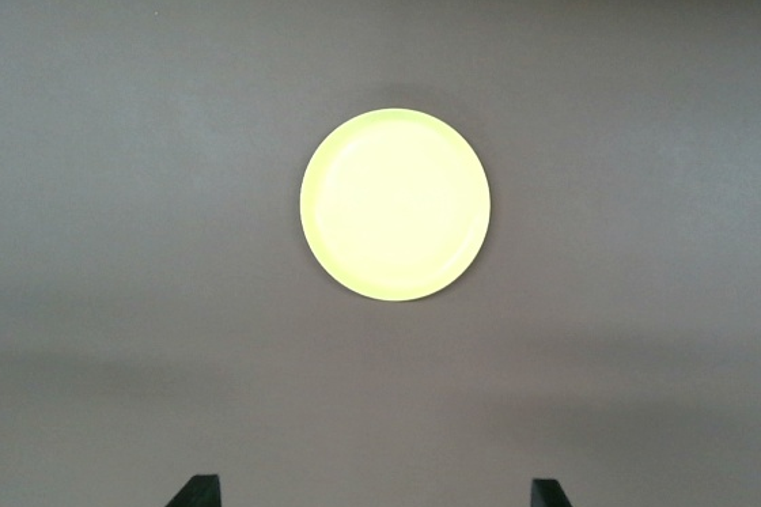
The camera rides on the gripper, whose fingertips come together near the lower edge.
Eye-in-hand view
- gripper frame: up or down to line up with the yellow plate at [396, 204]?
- Up
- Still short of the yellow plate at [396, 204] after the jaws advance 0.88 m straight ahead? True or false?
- False
